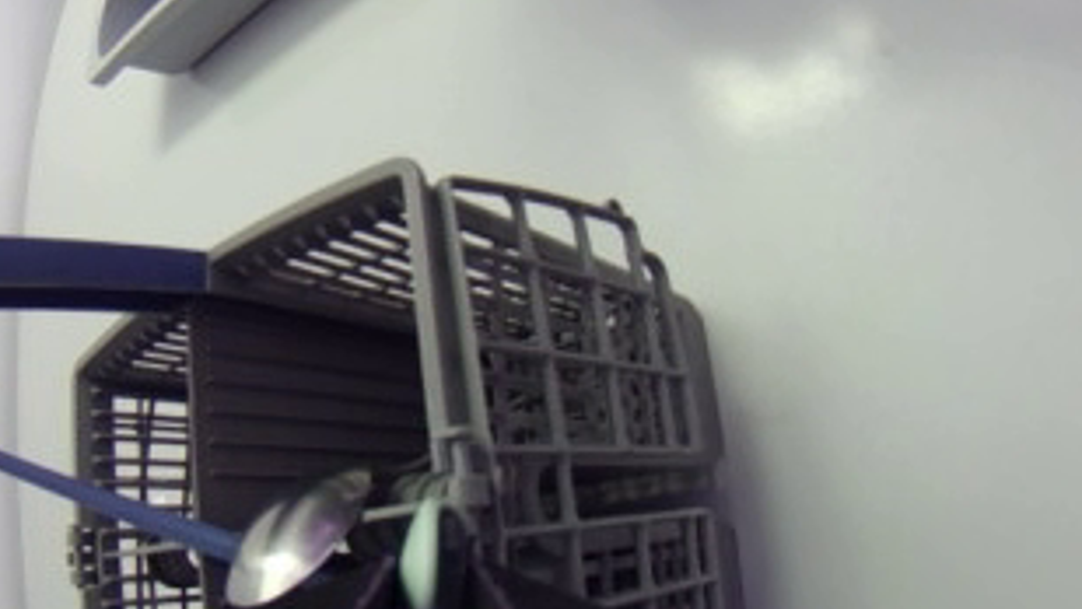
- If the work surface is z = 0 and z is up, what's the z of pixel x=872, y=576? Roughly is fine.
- about 0 mm
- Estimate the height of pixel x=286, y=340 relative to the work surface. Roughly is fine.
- about 93 mm
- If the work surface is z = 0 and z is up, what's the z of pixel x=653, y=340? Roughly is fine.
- about 51 mm
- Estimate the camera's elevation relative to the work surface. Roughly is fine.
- about 209 mm
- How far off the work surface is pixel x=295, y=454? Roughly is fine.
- about 92 mm
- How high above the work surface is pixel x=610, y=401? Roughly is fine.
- about 72 mm
